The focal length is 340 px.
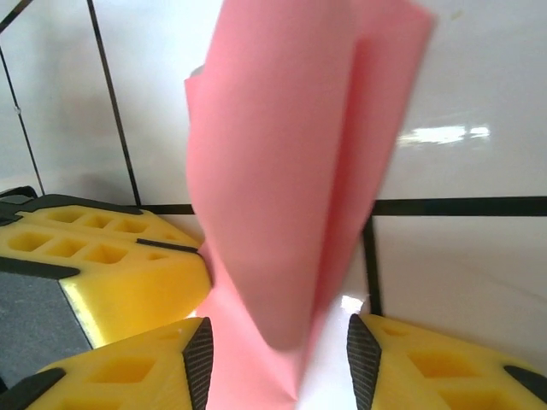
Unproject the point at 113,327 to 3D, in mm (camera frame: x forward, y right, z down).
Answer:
(91, -43, 32)

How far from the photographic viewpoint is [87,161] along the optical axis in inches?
6.29

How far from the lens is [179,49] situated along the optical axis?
0.107 meters

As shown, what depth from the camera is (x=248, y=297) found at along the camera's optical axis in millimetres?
105

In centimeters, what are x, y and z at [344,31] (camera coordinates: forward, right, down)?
(7.1, 1.5, -3.7)

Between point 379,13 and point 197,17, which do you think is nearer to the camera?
point 379,13

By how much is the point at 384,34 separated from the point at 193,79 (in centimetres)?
6.0

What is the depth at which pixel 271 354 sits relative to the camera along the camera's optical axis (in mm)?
111

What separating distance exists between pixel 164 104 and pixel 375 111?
7.6cm

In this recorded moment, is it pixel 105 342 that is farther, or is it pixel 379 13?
pixel 105 342

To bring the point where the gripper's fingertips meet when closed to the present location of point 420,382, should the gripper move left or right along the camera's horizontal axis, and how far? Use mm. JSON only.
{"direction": "right", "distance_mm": 24}

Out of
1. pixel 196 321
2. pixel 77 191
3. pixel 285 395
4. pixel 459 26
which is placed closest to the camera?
pixel 459 26

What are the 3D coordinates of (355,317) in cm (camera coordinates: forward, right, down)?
(8.7, 2.1, 2.8)

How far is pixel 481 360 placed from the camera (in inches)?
2.52

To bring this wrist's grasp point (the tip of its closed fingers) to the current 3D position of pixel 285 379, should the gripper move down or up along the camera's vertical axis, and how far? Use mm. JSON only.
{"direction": "down", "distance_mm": 23}

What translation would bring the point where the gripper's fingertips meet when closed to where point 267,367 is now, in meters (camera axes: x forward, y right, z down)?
(0.022, -0.004, 0.020)

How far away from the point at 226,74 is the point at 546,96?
68 millimetres

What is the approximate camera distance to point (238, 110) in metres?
0.089

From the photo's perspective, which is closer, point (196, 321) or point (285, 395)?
point (196, 321)

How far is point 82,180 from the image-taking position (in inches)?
6.60

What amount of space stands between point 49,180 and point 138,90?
10.8 cm

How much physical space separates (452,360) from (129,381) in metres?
0.067

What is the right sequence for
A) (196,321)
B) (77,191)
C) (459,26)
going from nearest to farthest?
(459,26), (196,321), (77,191)

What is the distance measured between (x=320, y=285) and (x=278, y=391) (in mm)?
48

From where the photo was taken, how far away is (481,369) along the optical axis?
0.201 ft

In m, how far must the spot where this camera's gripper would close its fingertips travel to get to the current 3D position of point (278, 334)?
0.013

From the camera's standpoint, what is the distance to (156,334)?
78 millimetres
